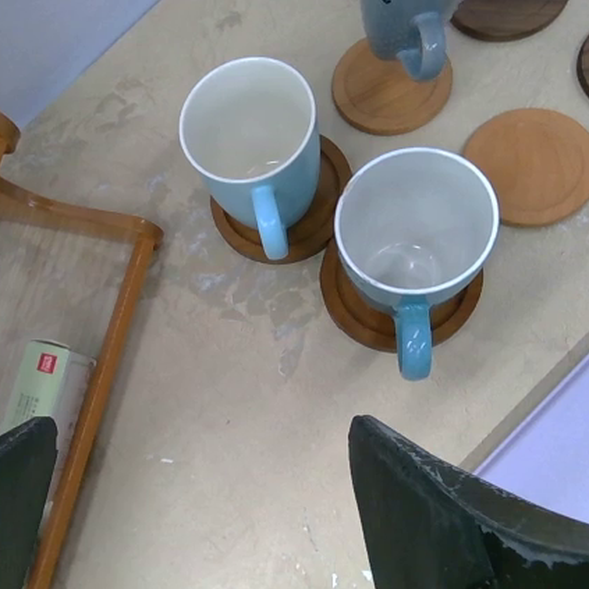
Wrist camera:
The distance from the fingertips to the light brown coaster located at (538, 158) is 35.4 cm.
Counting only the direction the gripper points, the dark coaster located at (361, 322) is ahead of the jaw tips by 18.1 cm.
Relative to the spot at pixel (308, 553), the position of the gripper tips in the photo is higher.
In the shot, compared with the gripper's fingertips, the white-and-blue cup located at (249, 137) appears higher.
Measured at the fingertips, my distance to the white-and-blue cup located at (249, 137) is 29.0 cm.
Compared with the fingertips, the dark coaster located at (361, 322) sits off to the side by 10.0 cm to the right.
